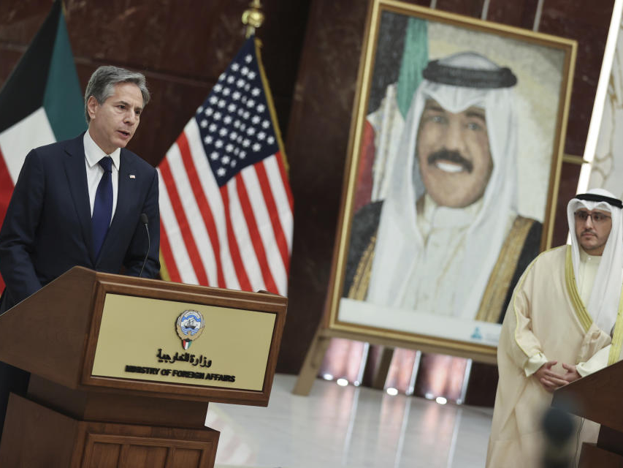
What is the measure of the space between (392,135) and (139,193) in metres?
7.64

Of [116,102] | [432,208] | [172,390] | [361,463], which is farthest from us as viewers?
[432,208]

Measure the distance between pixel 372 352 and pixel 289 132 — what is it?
206cm

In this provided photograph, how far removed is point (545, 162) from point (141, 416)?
8881mm

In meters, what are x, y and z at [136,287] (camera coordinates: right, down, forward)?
(-0.41, 0.13, 4.03)

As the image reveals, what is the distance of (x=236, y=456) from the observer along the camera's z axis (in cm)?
846

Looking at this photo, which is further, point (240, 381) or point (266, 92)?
point (266, 92)

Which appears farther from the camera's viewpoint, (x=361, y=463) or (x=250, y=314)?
(x=361, y=463)

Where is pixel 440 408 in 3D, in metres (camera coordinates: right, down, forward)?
(1.06, 1.43, 14.20)

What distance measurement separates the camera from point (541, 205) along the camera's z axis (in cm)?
1296

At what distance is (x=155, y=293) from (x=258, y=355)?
43cm

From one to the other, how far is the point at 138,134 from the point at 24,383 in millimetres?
9354

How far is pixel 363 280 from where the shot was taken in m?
12.5

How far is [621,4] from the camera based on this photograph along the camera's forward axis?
584 inches

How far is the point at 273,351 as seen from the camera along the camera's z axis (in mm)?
4434

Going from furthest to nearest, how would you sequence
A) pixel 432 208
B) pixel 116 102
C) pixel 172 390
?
pixel 432 208
pixel 116 102
pixel 172 390

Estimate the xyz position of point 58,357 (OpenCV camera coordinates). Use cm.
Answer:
(-60, 29, 410)

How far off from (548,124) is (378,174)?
4.66 feet

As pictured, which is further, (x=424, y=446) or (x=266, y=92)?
(x=266, y=92)

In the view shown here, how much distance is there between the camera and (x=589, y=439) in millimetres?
7613

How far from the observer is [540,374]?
761cm

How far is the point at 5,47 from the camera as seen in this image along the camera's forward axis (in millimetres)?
13689

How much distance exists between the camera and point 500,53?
12975 mm
